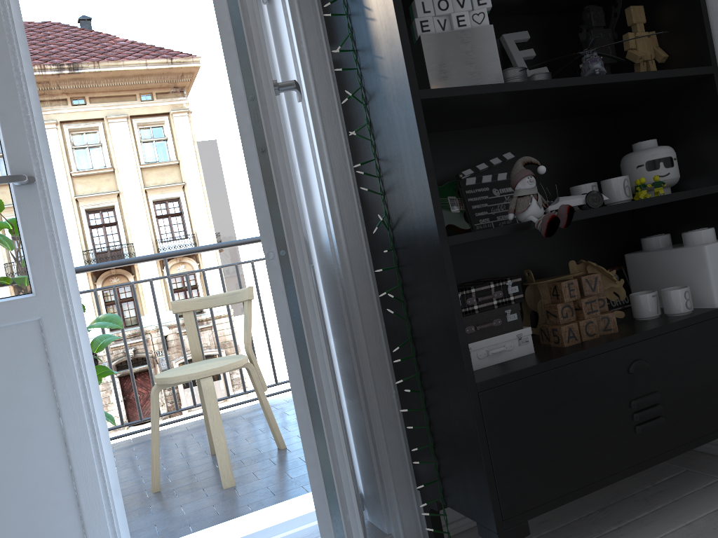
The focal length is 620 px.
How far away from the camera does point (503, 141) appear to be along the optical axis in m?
1.73

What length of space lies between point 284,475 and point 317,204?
1.18 meters

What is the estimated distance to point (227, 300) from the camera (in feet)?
9.02

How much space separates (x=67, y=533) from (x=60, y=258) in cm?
63

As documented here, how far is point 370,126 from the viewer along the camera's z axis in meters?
1.43

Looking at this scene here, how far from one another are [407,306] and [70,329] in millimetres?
787

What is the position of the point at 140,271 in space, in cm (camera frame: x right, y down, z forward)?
(-793, -10, 2257)

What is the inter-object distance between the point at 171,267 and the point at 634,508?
22.8 m

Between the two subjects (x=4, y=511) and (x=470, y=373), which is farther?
(x=4, y=511)

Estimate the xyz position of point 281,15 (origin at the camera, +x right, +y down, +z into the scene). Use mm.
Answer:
(-196, -656, 1573)

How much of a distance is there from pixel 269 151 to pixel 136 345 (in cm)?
2281

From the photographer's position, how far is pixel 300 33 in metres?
1.55

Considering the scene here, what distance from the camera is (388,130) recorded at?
1.35m

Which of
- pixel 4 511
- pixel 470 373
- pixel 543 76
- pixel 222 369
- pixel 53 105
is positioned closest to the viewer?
pixel 470 373

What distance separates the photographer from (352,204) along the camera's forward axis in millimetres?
1574

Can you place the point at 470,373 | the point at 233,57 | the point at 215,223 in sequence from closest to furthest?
the point at 233,57
the point at 470,373
the point at 215,223

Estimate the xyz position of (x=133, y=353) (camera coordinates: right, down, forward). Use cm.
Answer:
(-805, 284, 2221)

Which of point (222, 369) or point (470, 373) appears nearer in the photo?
point (470, 373)

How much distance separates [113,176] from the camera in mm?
22481

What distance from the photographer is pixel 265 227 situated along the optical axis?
110cm

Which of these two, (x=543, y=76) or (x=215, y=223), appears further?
(x=215, y=223)

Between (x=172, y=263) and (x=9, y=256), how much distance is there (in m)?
22.5

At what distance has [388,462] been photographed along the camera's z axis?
5.15 ft
